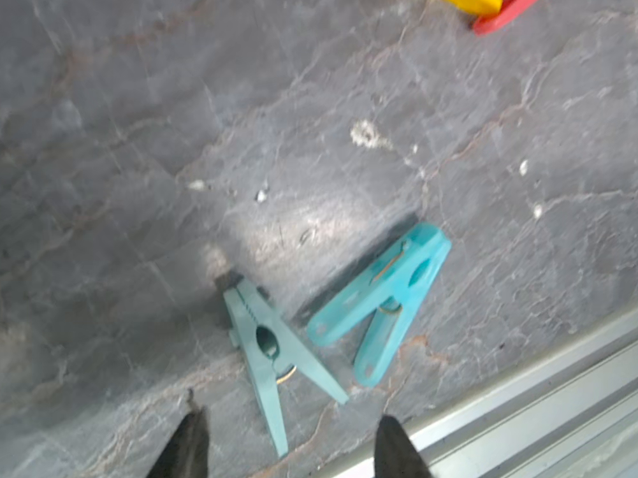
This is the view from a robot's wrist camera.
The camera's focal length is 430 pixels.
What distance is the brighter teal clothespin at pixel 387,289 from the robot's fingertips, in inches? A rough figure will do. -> ~2 in
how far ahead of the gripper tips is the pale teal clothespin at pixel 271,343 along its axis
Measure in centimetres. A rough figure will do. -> ~3 cm
